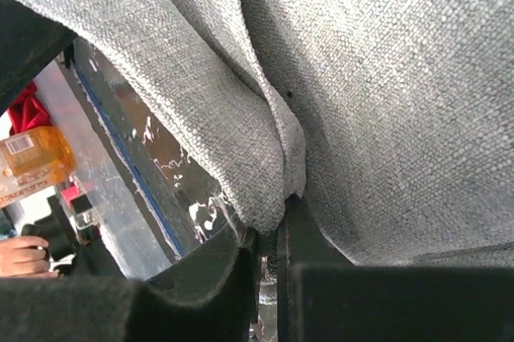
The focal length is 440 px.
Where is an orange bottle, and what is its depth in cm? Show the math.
Pixel: (23, 163)
Edge pixels: (3, 140), (26, 195)
Apparent size = √((26 - 3)² + (195 - 140)²) = 60 px
Actual size ≈ 8.9 cm
Distance = focal length · actual size / apparent size = 440 · 8.9 / 60 = 65.3 cm
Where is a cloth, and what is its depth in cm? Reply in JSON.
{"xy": [482, 41], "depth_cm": 8.4}
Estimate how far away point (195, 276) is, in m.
0.078
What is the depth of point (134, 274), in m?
0.696
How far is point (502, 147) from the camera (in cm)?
8.7
